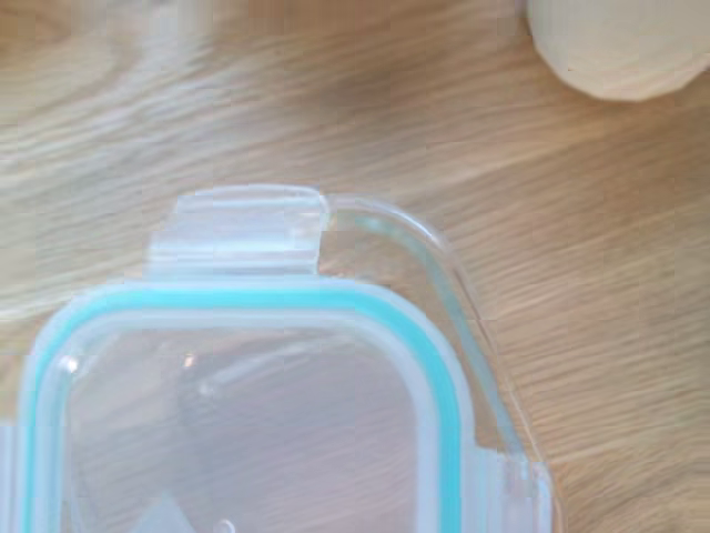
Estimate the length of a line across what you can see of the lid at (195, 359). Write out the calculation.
Physical size: about 17.2 cm
Edges: (30, 359), (485, 359)
Size in pixels = 485 - 30 = 455 px
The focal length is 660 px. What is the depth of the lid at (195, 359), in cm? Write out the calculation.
Depth = focal length * physical size / size in pixels = 660 * 17.2 / 455 = 24.9 cm
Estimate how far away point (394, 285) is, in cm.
24.4
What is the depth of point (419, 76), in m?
0.252
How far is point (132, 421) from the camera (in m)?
0.248
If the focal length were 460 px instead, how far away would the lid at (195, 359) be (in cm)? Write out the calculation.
Depth = focal length * physical size / size in pixels = 460 * 17.2 / 455 = 17.4 cm
